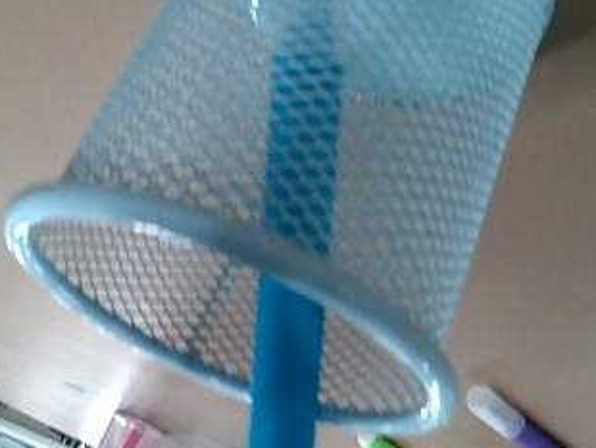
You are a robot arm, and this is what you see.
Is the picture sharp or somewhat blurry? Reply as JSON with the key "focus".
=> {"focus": "somewhat blurry"}
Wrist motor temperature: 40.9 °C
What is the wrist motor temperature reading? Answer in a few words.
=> 40.9 °C
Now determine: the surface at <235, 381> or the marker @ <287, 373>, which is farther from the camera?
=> surface at <235, 381>
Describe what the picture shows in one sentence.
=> A tilted mesh pen holder with a long blue object in it is seen up close over a tan surface, with a few colourful items near the bottom edge.
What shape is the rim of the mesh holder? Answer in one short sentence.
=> The rim is round, and looks like an oval from this angle.
